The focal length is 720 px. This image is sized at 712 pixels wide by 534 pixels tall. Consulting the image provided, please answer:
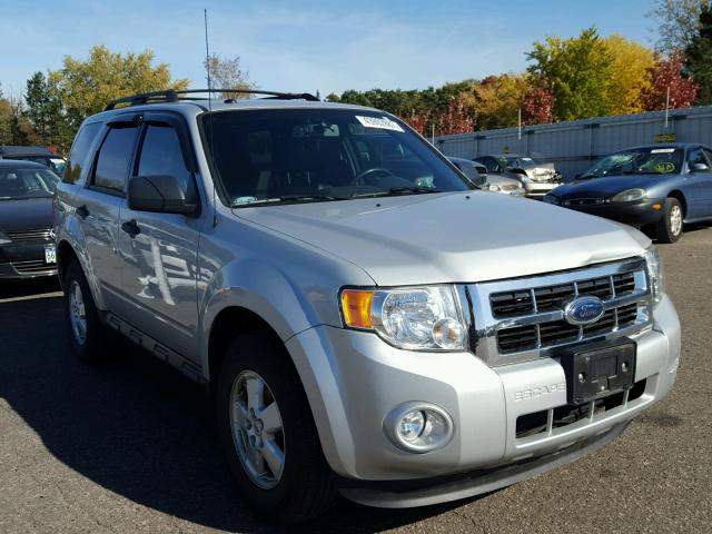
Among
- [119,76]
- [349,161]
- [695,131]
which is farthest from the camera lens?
[119,76]

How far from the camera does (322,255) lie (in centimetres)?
269

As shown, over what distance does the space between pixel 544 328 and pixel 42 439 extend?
2.90 metres

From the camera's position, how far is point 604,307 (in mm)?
2762

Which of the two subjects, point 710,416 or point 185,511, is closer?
point 185,511

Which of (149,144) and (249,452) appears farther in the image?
(149,144)

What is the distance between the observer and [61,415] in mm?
4395

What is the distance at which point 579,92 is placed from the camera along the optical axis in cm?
4694

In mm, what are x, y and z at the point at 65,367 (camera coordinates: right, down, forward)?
(-2182, 755, 5395)

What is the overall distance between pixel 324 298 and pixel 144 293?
184 cm

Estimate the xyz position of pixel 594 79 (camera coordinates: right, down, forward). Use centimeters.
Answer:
(1556, -1222, 4691)

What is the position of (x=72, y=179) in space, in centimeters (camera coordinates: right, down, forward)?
(-217, -67, 552)

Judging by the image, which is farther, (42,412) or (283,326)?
(42,412)

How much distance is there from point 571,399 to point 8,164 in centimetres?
963

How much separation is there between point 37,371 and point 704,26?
187ft

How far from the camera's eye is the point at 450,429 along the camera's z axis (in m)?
2.43

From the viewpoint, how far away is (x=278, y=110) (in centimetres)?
411

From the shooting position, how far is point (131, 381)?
16.5 feet

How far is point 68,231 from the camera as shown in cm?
536

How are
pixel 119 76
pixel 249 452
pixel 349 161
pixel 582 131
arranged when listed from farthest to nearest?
pixel 119 76 > pixel 582 131 > pixel 349 161 > pixel 249 452

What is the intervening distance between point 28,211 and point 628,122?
69.9 feet

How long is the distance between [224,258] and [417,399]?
3.91ft

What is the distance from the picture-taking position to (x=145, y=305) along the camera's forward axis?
13.4ft
